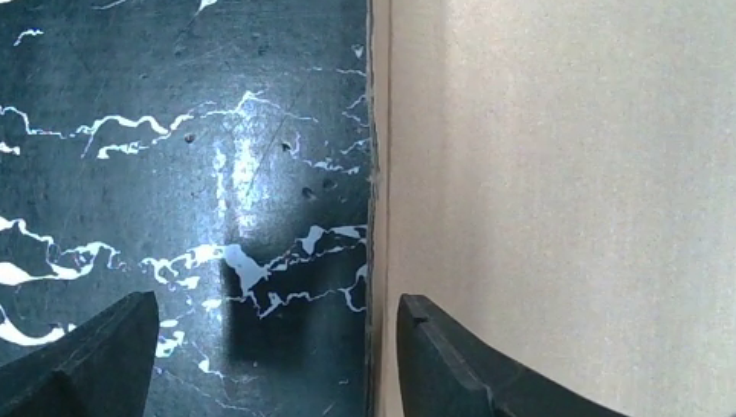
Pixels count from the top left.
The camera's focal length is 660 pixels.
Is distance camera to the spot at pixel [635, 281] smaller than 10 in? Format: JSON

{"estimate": true}

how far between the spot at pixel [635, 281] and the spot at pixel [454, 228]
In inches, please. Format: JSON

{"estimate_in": 1.9}

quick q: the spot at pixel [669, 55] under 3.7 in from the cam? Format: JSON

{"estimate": false}

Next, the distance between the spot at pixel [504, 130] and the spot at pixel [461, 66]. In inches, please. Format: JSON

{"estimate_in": 0.8}

